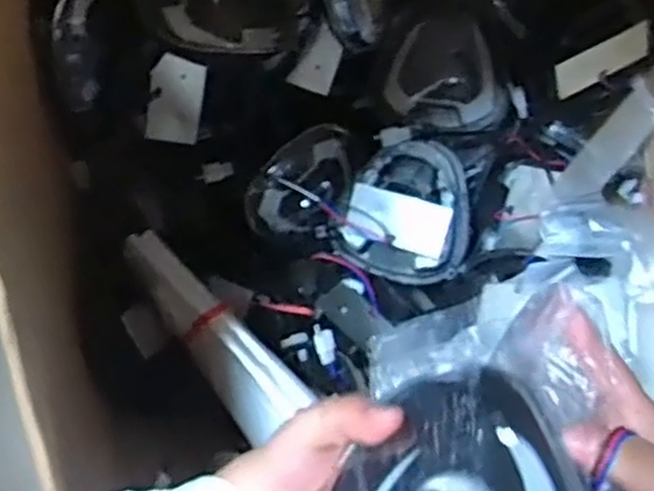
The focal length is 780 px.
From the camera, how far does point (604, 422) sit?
34.3 cm

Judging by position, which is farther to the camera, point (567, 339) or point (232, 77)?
point (232, 77)

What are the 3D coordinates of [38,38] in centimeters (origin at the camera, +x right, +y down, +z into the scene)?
(-26.0, -18.7, 70.1)

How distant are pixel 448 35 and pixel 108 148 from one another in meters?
0.362

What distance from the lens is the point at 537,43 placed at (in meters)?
0.748

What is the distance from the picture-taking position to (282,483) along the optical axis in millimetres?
385

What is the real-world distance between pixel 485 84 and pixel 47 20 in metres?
0.422

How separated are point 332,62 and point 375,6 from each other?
7.5cm

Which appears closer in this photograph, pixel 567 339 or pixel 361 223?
pixel 567 339

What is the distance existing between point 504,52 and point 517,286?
9.11 inches

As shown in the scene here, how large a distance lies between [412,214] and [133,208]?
0.270 meters

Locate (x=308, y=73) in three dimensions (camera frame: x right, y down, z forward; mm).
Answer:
(-20, -187, 845)

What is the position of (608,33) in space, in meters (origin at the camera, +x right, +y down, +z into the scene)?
(0.269, -0.203, 0.735)

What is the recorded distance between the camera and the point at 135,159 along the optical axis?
75.7 cm

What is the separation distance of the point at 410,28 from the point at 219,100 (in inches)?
8.35

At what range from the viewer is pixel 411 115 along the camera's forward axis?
30.97 inches

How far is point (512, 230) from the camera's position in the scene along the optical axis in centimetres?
78.2

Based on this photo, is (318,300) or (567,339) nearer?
(567,339)

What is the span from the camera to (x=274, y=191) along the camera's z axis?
80.2 centimetres

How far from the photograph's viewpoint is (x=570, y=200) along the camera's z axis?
756 millimetres

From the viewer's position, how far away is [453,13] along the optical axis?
781mm

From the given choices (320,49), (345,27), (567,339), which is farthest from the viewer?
(320,49)

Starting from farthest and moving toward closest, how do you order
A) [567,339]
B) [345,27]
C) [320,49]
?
[320,49] → [345,27] → [567,339]
